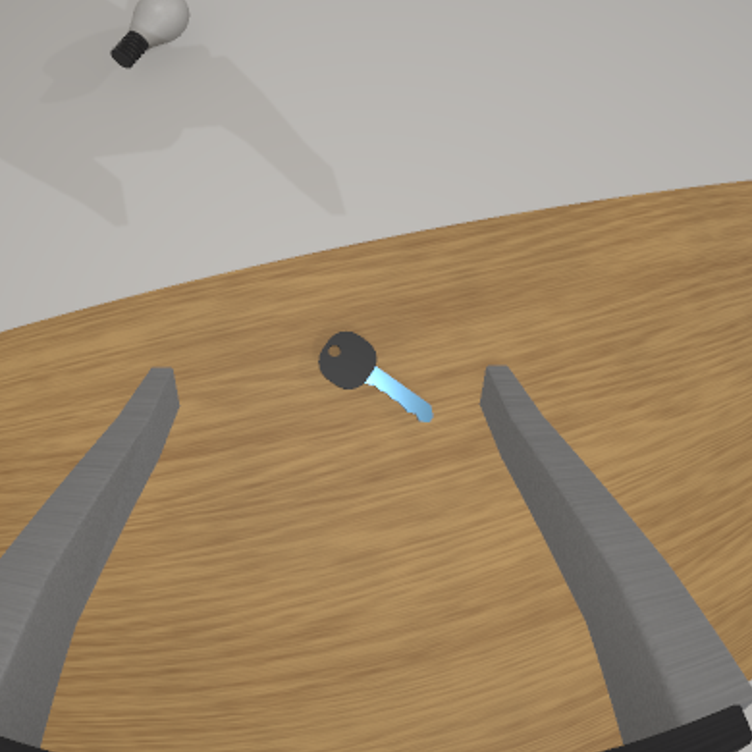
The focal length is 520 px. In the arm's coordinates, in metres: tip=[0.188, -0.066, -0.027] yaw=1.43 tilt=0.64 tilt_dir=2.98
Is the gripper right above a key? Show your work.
Key: at (365, 371)
Spot straight below the gripper: (326, 396)
Offset right in the image ≈ 0.013 m
Offset up in the image ≈ 0.008 m
Image right, in the arm's axes = (cos(yaw), sin(yaw)) = (cos(1.43), sin(1.43)) = (0.140, 0.990)
Image up, in the arm's axes = (-sin(yaw), cos(yaw)) = (-0.990, 0.140)
Move = offset right × image right + offset up × image up = 0.013 × (0.140, 0.990) + 0.008 × (-0.990, 0.140) = (-0.006, 0.014) m
New position = tip + move = (0.188, -0.066) + (-0.006, 0.014) = (0.182, -0.052) m
Distance to move = √((-0.006)² + 0.014²) = 0.015 m
Lined up (within 0.02 m)? 0.015 < 0.02, so yes
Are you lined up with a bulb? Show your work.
Bulb: at (151, 26)
Spot straight below the gripper: (326, 396)
Offset right in the image ≈ -0.071 m
Offset up in the image ≈ 0.142 m
Image right, in the arm's axes = (cos(yaw), sin(yaw)) = (cos(1.43), sin(1.43)) = (0.140, 0.990)
Image up, in the arm's axes = (-sin(yaw), cos(yaw)) = (-0.990, 0.140)
Move = offset right × image right + offset up × image up = -0.071 × (0.140, 0.990) + 0.142 × (-0.990, 0.140) = (-0.151, -0.050) m
New position = tip + move = (0.188, -0.066) + (-0.151, -0.050) = (0.037, -0.116) m
Distance to move = √((-0.151)² + (-0.050)²) = 0.159 m
Lined up (within 0.02 m)? 0.159 ≥ 0.02, so no
